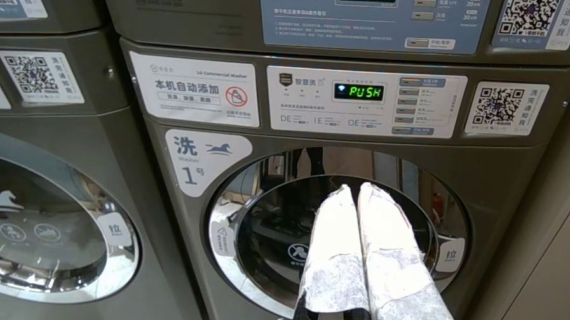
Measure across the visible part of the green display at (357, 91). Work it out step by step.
Real size ≈ 7.1 cm
Edges: (334, 90), (383, 93)
Size in pixels = √((383 - 334)² + (93 - 90)²) = 49 px
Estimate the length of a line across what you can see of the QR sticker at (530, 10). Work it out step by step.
Real size ≈ 6.5 cm
Edges: (503, 9), (556, 11)
Size in pixels = √((556 - 503)² + (11 - 9)²) = 53 px
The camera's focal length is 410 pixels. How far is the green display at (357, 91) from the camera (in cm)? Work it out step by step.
Distance from the camera = focal length · real size / size in pixels = 410 · 7.1 / 49 = 59.4 cm
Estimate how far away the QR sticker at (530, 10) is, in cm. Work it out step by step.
Distance from the camera = focal length · real size / size in pixels = 410 · 6.5 / 53 = 50.3 cm
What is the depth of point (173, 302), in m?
1.084
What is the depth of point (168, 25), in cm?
54.9
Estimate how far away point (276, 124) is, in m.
0.642
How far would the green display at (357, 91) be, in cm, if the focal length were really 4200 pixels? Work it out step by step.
Distance from the camera = focal length · real size / size in pixels = 4200 · 7.1 / 49 = 608.6 cm
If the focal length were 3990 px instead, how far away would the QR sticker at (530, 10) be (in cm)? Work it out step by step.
Distance from the camera = focal length · real size / size in pixels = 3990 · 6.5 / 53 = 489.3 cm
